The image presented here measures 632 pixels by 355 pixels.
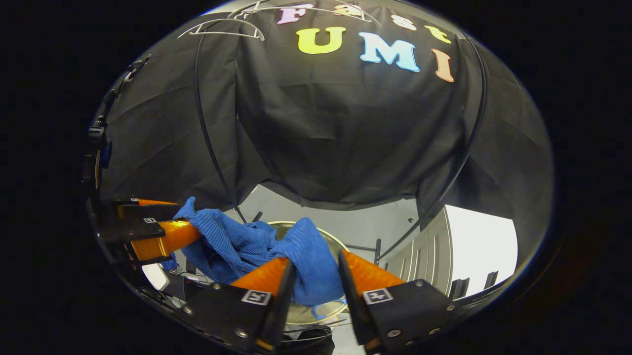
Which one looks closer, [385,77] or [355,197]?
[385,77]

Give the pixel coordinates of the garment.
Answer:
(308, 256)

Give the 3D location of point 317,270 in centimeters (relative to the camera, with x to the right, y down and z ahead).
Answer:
(0.1, 8.7, 11.4)

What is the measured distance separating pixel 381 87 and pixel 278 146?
72.4 centimetres

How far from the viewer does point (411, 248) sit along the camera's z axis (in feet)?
1.808

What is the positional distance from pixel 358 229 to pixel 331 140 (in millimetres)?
706

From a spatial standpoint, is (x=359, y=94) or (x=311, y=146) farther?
(x=311, y=146)

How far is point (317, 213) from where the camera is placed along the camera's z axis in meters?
1.149

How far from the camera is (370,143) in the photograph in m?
0.881

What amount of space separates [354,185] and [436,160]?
2.121 ft

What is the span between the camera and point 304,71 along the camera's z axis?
0.634 meters

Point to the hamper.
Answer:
[284, 223]

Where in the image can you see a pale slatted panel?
[429, 247]

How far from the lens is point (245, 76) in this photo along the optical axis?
0.715 m

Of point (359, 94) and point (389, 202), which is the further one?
point (389, 202)

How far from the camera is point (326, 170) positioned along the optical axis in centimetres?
103.1

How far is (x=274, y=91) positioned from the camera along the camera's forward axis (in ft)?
2.410

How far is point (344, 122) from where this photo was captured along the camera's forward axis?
79.9 cm

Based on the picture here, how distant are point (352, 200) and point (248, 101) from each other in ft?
3.587

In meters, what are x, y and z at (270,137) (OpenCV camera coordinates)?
(-0.287, -0.301, 0.907)
